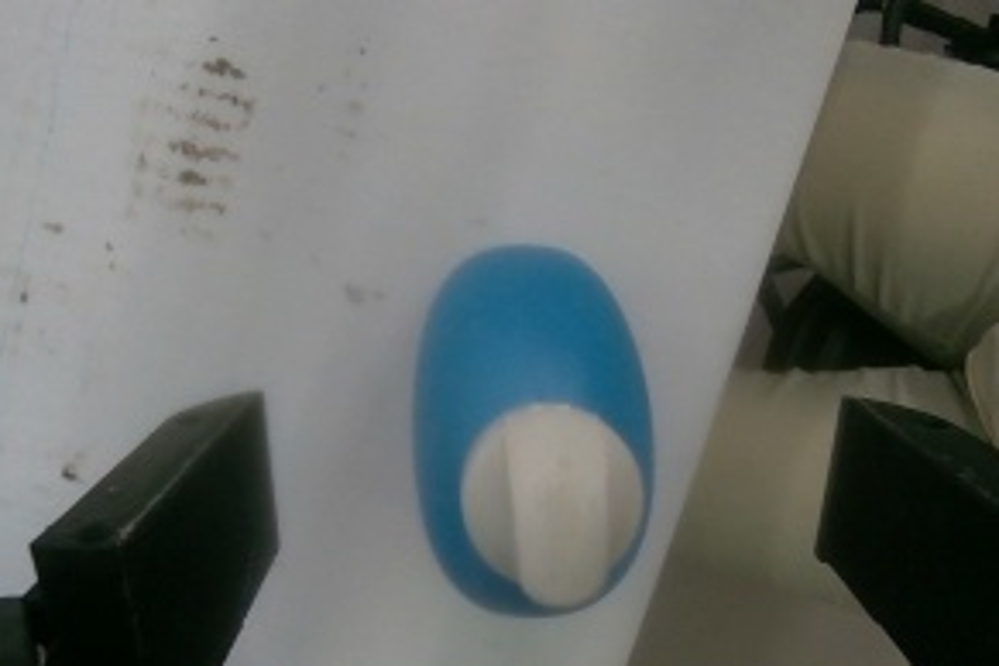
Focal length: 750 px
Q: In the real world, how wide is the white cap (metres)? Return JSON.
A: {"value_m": 0.032}
